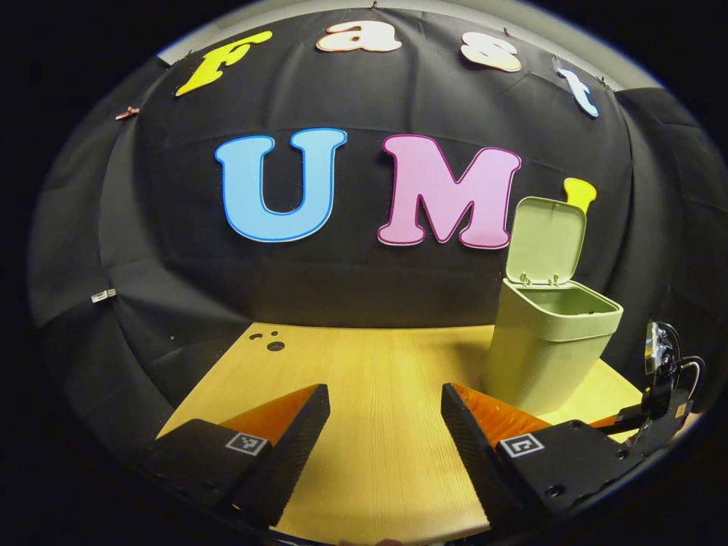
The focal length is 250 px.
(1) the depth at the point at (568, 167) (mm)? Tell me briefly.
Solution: Somewhere near 452mm.
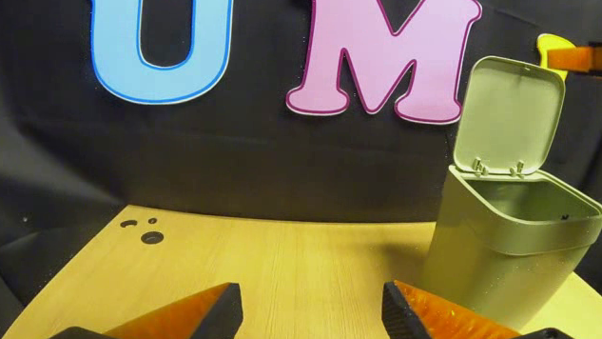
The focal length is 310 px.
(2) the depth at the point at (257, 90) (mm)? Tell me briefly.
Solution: Somewhere near 507mm.
